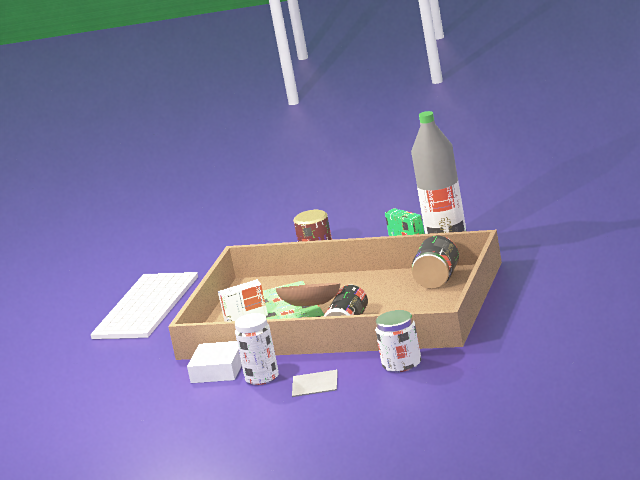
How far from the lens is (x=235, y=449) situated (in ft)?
14.106

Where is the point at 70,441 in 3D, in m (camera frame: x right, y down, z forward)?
(-0.476, 0.385, 4.455)

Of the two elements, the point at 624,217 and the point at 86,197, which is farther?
the point at 86,197

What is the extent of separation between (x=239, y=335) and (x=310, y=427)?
0.910 feet

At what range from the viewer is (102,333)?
487.8 centimetres

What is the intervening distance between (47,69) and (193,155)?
1.084 meters

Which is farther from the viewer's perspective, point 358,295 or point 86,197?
point 86,197

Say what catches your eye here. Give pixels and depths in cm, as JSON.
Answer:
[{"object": "tile", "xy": [314, 383], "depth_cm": 449.5}, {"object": "jar", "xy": [256, 349], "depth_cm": 450.5}]

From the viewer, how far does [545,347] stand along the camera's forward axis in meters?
4.470

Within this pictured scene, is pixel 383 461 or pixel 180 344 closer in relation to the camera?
pixel 383 461

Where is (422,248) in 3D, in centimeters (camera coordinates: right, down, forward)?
(21.2, 1.8, 481.4)

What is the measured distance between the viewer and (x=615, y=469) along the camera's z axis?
397.5 centimetres

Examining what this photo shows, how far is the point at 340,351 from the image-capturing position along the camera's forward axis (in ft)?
15.134

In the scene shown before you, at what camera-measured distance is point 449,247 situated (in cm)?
482.5

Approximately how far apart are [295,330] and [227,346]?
141 mm

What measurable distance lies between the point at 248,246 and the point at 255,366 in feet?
1.814

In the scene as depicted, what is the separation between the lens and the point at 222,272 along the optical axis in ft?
16.343

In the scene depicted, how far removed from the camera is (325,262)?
498.6cm
